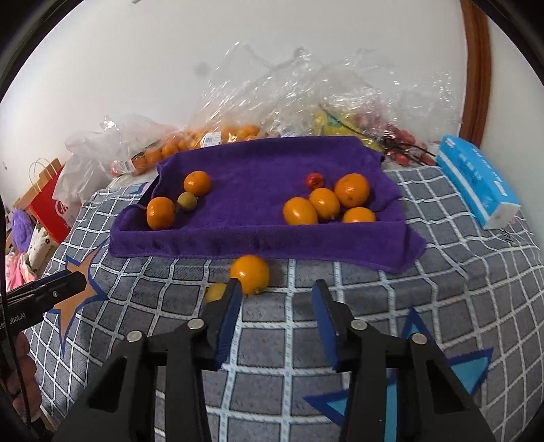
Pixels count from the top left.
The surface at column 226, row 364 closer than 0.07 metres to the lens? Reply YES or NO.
NO
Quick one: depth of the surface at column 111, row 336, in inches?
5.7 inches
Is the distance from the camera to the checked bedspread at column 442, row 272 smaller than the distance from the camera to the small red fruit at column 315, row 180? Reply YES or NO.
YES
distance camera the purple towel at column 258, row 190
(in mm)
278 millimetres
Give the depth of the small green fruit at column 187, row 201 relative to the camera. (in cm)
25.3 centimetres
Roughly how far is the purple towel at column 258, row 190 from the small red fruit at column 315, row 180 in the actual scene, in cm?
7.6 centimetres
